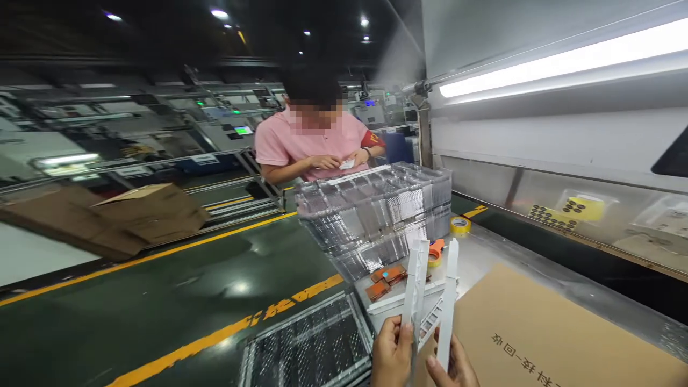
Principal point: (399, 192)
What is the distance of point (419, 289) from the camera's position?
1.159ft

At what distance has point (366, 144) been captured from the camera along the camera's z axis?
3.002 feet

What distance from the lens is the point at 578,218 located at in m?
0.54

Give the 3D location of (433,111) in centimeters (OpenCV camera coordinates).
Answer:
(15.9, -50.7, 80.1)

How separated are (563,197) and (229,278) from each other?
296.0 cm

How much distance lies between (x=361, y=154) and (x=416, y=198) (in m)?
0.38

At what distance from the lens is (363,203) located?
0.53 metres

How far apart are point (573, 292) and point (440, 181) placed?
2.256 ft

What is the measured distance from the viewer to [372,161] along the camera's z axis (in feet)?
9.55

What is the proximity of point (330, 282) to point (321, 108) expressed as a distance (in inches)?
65.13

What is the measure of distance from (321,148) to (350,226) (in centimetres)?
48.3

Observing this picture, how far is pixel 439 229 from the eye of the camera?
0.83 m

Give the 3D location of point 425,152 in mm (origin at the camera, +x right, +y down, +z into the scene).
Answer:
(143, -294, 933)

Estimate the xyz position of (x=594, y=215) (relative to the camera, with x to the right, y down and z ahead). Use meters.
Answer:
(0.563, 0.085, 0.494)

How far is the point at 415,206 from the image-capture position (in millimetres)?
637

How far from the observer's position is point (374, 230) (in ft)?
1.98

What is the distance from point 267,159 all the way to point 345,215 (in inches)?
20.01

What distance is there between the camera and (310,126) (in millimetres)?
589
